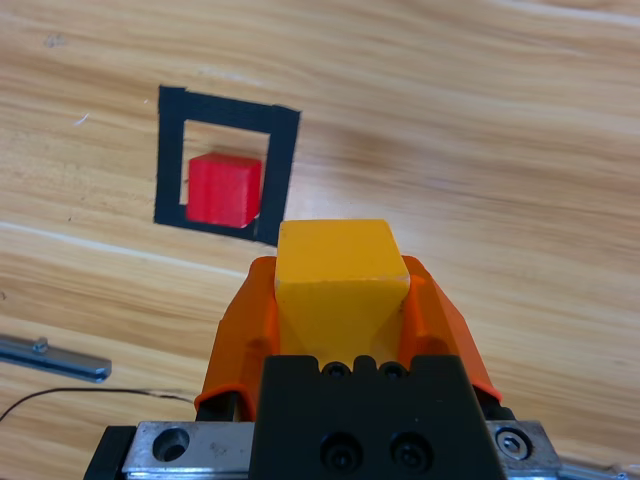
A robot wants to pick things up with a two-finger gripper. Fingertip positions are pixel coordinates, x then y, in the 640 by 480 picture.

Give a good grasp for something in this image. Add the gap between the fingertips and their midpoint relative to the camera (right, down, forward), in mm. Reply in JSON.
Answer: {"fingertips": [[173, 172], [290, 206]], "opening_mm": 88, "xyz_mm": [-63, -42, 280]}

